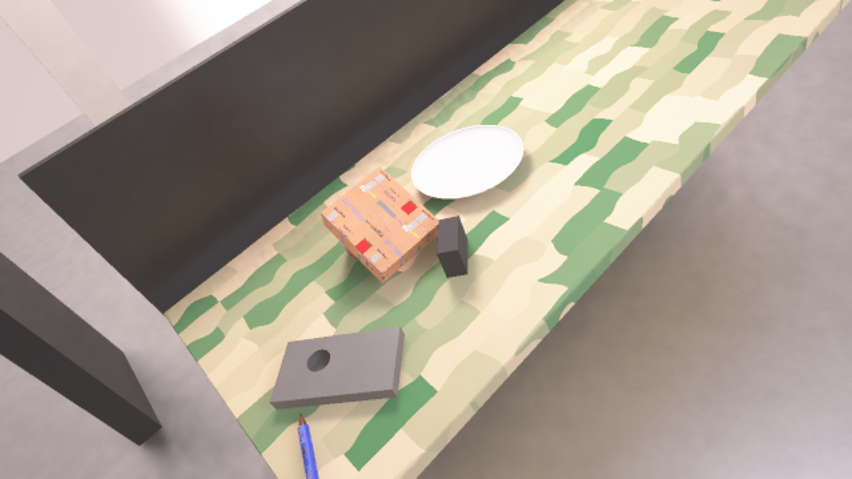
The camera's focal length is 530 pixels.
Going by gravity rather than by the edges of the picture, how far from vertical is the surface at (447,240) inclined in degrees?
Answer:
90°
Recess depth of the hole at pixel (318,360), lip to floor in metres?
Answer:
0.019 m
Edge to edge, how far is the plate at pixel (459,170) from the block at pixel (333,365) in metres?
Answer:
0.281 m
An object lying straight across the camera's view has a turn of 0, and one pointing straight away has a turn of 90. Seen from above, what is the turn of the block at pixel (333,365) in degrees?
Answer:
4°
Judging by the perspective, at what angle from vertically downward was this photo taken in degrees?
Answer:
49°
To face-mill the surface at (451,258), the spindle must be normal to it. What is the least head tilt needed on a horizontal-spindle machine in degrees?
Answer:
1°
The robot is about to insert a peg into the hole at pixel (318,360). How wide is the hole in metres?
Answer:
0.039 m
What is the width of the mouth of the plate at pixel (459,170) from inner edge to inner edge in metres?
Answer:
0.222 m
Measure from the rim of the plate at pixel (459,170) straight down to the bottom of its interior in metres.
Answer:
0.020 m
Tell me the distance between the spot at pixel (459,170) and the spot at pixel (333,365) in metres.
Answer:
0.468 m
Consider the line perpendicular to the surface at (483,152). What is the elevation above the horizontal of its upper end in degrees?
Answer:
90°
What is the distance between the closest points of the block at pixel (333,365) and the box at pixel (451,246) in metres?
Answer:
0.120 m
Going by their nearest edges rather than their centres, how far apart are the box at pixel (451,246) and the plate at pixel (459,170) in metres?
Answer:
0.085 m
